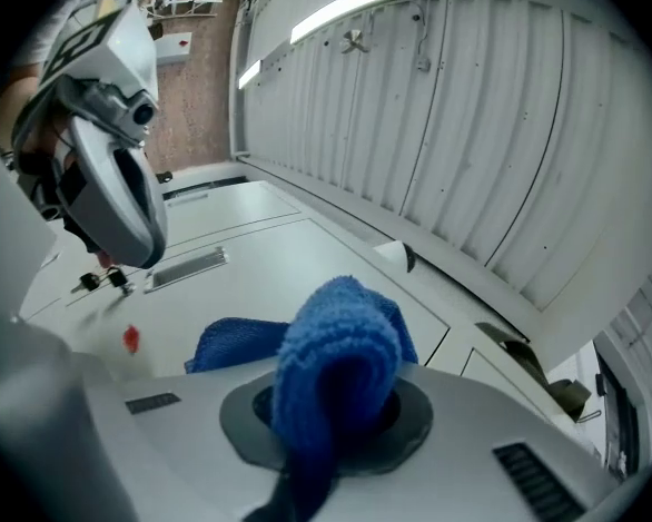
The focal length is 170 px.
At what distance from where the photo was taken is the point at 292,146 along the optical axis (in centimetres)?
216.8

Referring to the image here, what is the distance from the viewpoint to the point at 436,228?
3.479ft

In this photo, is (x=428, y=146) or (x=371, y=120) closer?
(x=428, y=146)

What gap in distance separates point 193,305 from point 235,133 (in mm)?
5182

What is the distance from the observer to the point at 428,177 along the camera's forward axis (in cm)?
96.9

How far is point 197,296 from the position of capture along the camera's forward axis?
0.457 feet

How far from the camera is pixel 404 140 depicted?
997 mm

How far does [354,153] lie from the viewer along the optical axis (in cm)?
139.1

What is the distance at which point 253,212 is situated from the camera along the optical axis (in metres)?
0.295

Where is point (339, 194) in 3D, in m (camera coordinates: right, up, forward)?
(0.137, 0.672, 1.619)

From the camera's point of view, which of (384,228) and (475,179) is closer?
(475,179)

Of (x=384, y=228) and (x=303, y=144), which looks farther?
(x=303, y=144)

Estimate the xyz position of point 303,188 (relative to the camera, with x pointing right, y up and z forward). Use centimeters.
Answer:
(-26.0, 81.7, 180.8)

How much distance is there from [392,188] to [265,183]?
109.8 cm

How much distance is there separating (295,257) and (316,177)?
2046mm

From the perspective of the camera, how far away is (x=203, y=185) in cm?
316.4

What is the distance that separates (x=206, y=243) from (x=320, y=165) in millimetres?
1949

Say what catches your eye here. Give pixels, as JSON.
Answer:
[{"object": "cloth", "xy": [336, 341]}]
